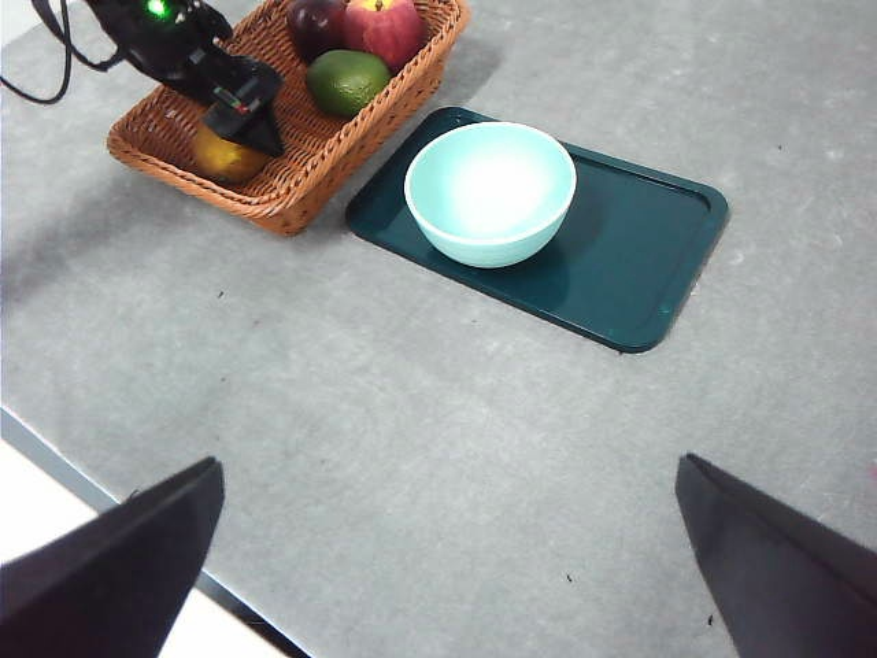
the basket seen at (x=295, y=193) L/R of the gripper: left
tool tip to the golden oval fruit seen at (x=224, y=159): 44.1 cm
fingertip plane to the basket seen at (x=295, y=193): 34.3 cm
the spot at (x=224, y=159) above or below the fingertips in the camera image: above
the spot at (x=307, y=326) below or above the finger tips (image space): above
